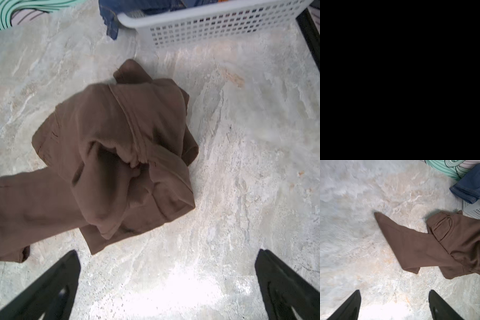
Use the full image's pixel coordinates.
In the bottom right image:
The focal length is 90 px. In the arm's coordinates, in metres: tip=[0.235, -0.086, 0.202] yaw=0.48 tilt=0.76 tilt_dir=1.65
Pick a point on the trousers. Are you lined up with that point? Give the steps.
Trousers: pixel (448, 245)
Where the gripper would land, going straight down: (370, 274)
Error right in the picture ≈ 0.303 m
Error up in the picture ≈ 0.097 m
Picture right, in the arm's axes = (cos(yaw), sin(yaw)) = (cos(0.48), sin(0.48)) = (0.887, 0.462)
Picture up, in the arm's axes = (-sin(yaw), cos(yaw)) = (-0.462, 0.887)
Move = error right * picture right + error up * picture up = 0.303 * (0.887, 0.462) + 0.097 * (-0.462, 0.887) = (0.224, 0.226) m
Goal = tip + move = (0.235, -0.086) + (0.224, 0.226) = (0.459, 0.140) m
Length of the move = sqrt(0.224^2 + 0.226^2) = 0.318 m
Lined up (within 0.02 m)? 0.318 >= 0.02, so no
